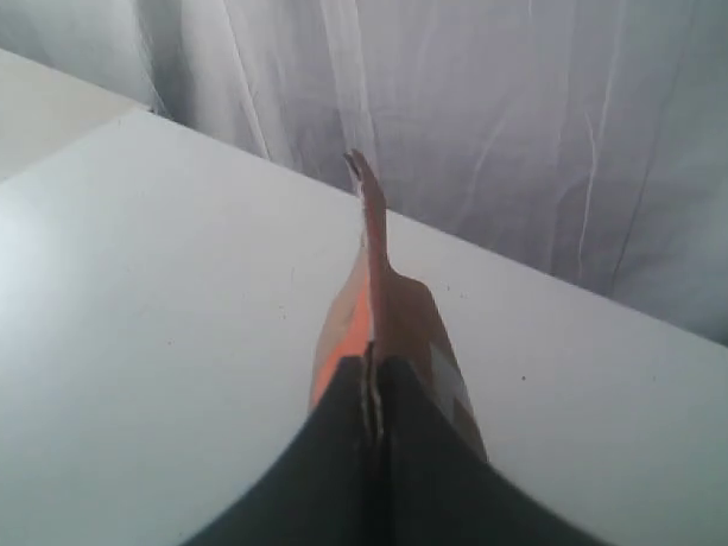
From where the camera stands, is the white curtain near (518,105) or the spot at pixel (128,465) closer? Reply in plain English. the spot at pixel (128,465)
From the camera's point of view, is the spot at pixel (671,484) or the spot at pixel (121,68) farther away? Reply in plain English. The spot at pixel (121,68), it's more distant.
The spot at pixel (113,223) is how far from the camera (cm)? Reply in plain English. 82.4 centimeters from the camera.
Less than 29 centimeters from the camera: is that where the spot at pixel (519,298) is? No
What is the depth value of the spot at pixel (513,287) (cm)? Reply in plain English. The spot at pixel (513,287) sits about 66.5 centimeters away.
Along the viewing direction, how far away is the spot at pixel (727,306) (cm)? Reply in plain English. About 65.0 centimeters.
How far does the spot at pixel (128,465) sit from the spot at pixel (121,68) (cm)? Reply in plain English. Around 107.2 centimeters, point to point.
